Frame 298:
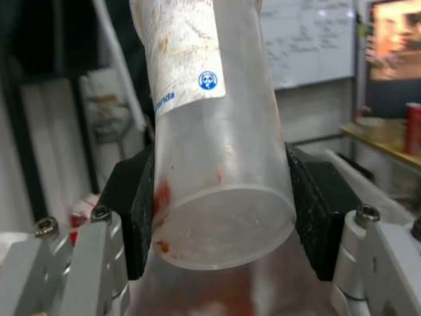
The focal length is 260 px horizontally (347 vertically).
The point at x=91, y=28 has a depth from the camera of 107 cm.
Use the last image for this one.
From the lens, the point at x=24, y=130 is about 77 cm away.
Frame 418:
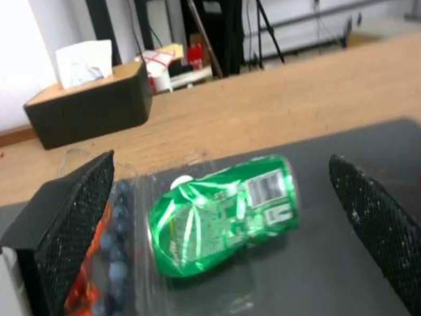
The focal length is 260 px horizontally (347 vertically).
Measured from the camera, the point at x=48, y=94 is 50 cm away.
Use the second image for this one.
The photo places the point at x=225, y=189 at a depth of 25 cm.
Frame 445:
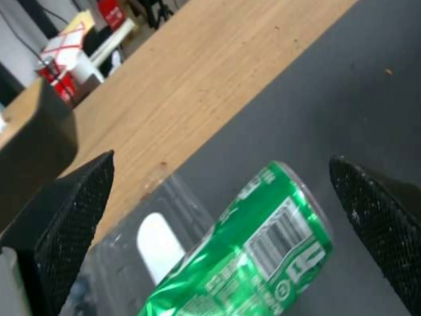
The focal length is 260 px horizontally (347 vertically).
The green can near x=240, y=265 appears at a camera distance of 16 cm.
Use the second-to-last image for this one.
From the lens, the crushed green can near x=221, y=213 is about 24 cm away.
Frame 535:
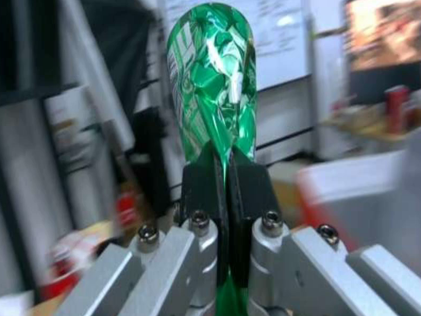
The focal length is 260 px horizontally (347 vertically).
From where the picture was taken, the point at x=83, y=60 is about 95 cm away.
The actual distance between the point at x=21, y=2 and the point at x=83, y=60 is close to 29 cm.
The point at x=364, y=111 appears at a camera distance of 125 cm.
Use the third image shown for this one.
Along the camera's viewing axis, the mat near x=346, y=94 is 25 cm out.
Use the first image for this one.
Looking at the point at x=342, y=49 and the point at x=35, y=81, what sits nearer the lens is the point at x=35, y=81.
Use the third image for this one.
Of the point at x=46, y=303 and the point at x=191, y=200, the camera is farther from the point at x=191, y=200.
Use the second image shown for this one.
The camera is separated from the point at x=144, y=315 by 23 cm.
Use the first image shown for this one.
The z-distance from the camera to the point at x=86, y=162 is 131 cm.
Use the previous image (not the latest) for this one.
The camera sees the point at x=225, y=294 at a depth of 16 cm.
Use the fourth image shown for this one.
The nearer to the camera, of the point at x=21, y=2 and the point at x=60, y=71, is the point at x=21, y=2.
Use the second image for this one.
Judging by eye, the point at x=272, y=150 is 38 cm from the camera.
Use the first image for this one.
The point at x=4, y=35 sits 67 cm from the camera.
